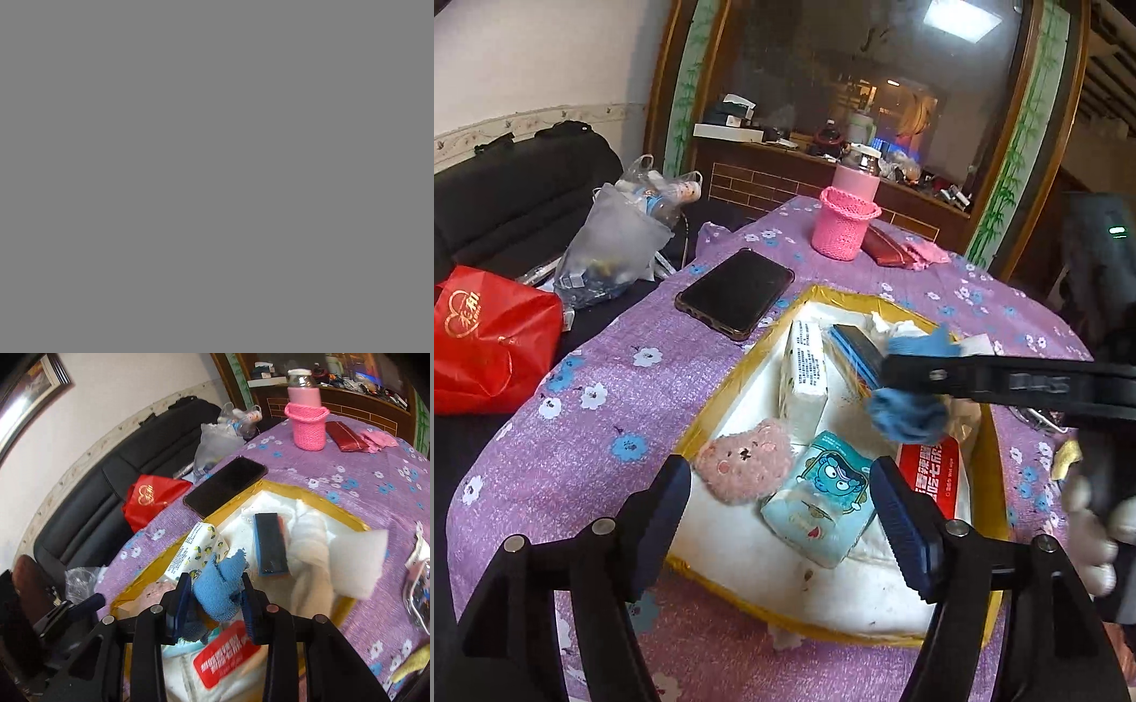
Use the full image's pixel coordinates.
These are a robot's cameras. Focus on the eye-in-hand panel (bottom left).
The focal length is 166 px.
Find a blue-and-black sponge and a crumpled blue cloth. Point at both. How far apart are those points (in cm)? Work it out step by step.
Blue-and-black sponge: at (270, 546), depth ~ 17.3 cm
Crumpled blue cloth: at (215, 594), depth ~ 10.1 cm
Gap in the image plane ~ 6.6 cm
Depth gap = 17.3 - 10.1 = 7.2 cm
Total distance = sqrt(gap in the image plane**2 + depth gap**2) = sqrt(6.6**2 + 7.2**2) = 9.8 cm
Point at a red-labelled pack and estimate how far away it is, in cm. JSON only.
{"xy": [226, 654], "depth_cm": 11.2}
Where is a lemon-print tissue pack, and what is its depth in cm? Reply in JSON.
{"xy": [196, 551], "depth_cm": 16.8}
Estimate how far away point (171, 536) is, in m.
0.261
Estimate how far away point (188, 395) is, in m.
1.075
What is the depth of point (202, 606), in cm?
10.4
